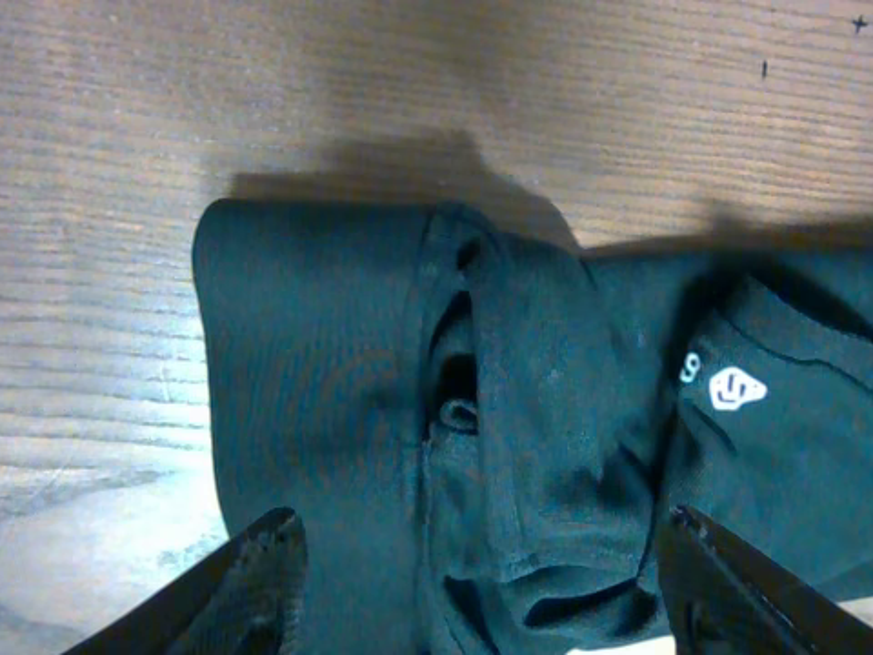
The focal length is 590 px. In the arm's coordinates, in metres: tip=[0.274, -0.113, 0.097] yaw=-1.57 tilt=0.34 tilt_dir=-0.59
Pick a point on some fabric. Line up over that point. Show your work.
Fabric: pixel (486, 392)
Spot straight below the gripper: (426, 390)
Offset right in the image: about 0.016 m
Offset up in the image: about 0.003 m
Image right, in the arm's axes = (cos(yaw), sin(yaw)) = (cos(-1.57), sin(-1.57)) = (0.001, -1.000)
Image up, in the arm's axes = (-sin(yaw), cos(yaw)) = (1.000, 0.001)
Move = offset right * image right + offset up * image up = 0.016 * (0.001, -1.000) + 0.003 * (1.000, 0.001) = (0.003, -0.016) m
New position = tip + move = (0.274, -0.113) + (0.003, -0.016) = (0.277, -0.129) m
Length of the move = sqrt(0.003^2 + (-0.016)^2) = 0.016 m
Lined up to begin with (within 0.02 m)? 0.016 < 0.02, so yes
